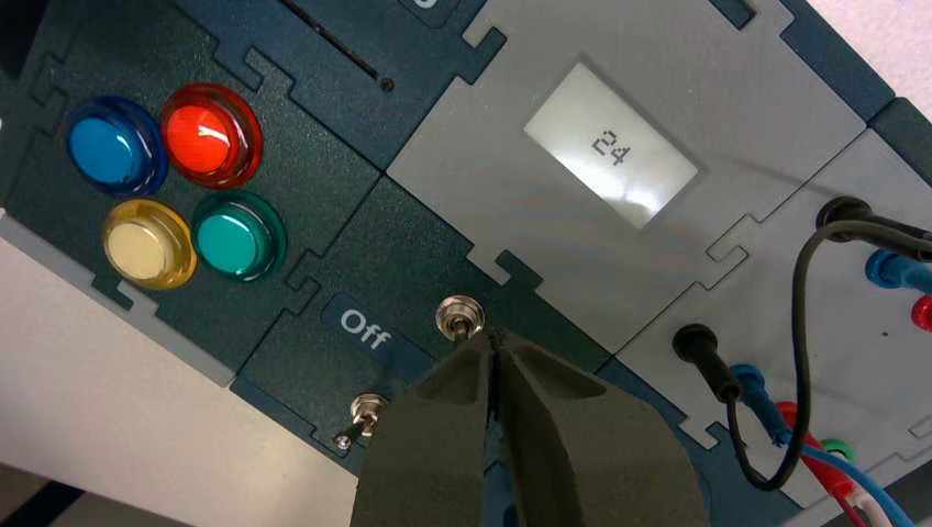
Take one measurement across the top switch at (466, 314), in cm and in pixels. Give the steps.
Actual size ≈ 1.7 cm
Endpoints: (437, 325), (483, 309)
Size in pixels = sqrt((483 - 437)^2 + (325 - 309)^2) = 49 px
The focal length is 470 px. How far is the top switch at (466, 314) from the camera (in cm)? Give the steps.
Depth = focal length * actual size / size in pixels = 470 * 1.7 / 49 = 16.3 cm
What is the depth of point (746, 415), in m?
0.165
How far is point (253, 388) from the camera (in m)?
0.183
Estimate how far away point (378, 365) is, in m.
0.173
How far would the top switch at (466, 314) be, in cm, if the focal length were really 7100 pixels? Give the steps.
Depth = focal length * actual size / size in pixels = 7100 * 1.7 / 49 = 246.3 cm
